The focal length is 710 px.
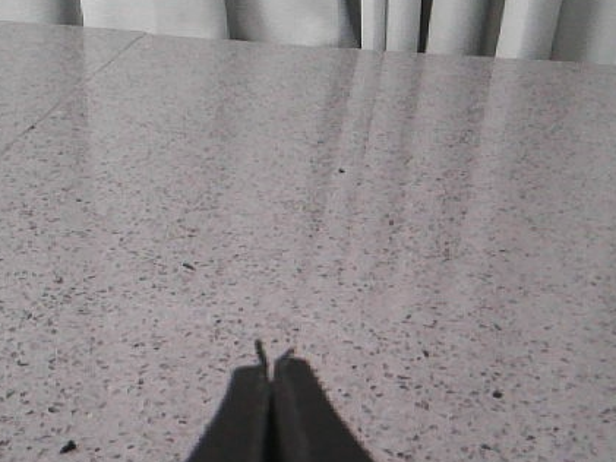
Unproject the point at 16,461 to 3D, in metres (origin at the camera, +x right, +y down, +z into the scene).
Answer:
(-0.080, 0.063, 0.196)

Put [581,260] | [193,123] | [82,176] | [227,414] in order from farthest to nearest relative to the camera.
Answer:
[193,123] → [82,176] → [581,260] → [227,414]

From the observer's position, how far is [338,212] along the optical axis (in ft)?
1.103

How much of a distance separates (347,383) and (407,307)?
51 mm

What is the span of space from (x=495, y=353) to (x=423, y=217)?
0.099 metres

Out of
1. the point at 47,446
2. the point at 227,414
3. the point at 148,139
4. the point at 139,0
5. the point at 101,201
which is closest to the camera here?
the point at 227,414

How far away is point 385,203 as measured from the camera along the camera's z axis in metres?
0.347

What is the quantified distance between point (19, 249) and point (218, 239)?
0.267 feet

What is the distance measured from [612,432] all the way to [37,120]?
1.120 feet

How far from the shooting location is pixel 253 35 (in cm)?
64.5

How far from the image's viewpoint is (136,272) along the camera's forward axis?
0.919 feet

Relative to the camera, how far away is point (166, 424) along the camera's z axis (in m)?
0.211

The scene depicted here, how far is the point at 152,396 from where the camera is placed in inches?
8.68

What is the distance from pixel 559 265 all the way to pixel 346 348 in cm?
11.2

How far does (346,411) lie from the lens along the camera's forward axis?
22.1cm

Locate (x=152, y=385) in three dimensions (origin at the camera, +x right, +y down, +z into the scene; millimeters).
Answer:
(-49, 49, 225)

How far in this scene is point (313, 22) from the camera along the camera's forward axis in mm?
638

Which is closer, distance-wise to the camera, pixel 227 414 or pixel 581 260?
pixel 227 414

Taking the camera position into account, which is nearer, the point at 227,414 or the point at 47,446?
the point at 227,414

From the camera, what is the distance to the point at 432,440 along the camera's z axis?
21.3 cm

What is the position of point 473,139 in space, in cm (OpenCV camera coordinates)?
(9.8, -5.4, 42.9)

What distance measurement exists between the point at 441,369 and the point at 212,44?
41.6 cm
